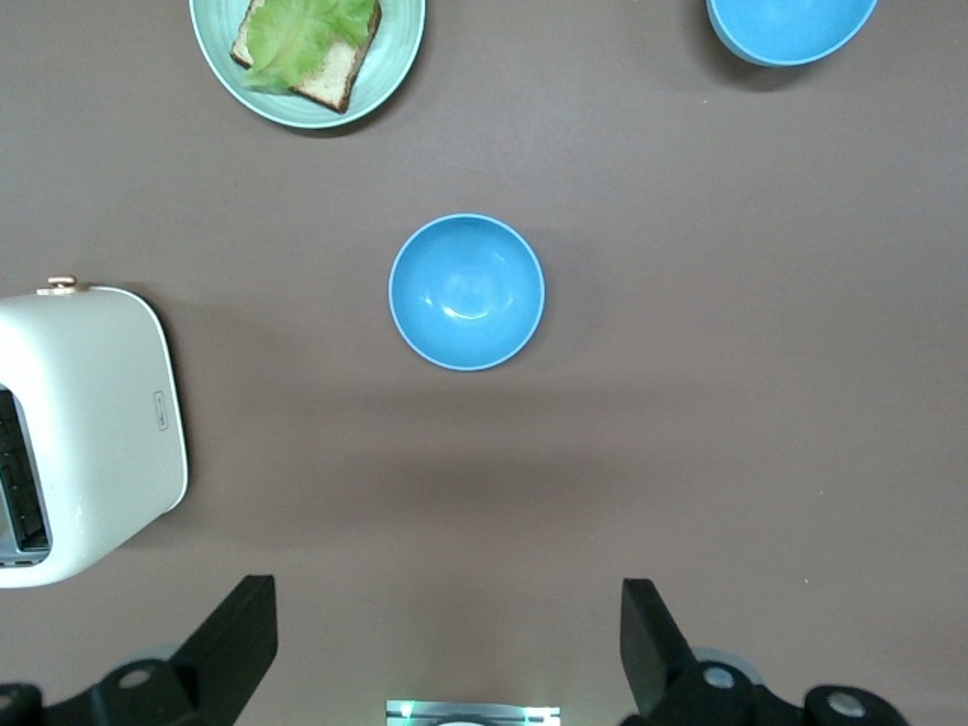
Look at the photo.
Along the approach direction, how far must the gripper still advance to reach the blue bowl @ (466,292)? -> I'd say 39.1 cm.
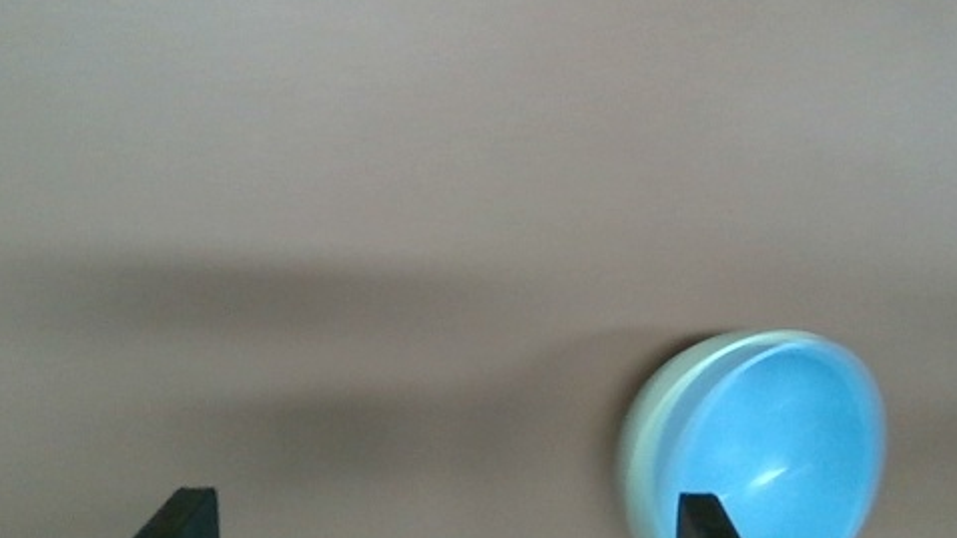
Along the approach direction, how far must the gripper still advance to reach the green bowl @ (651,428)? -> I'd say 21.6 cm.
